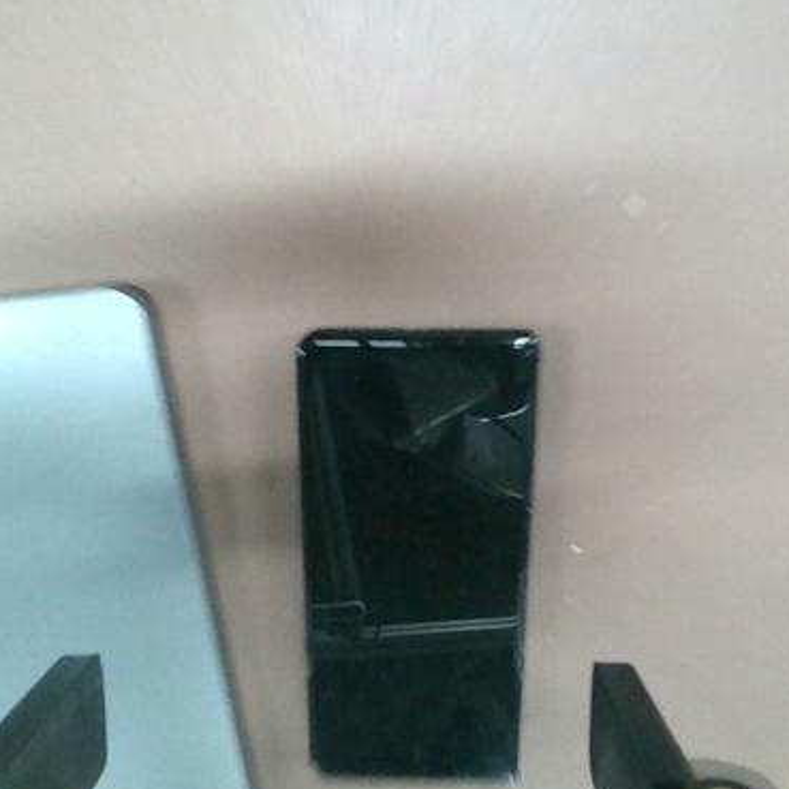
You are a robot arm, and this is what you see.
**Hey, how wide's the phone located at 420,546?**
6.8 cm

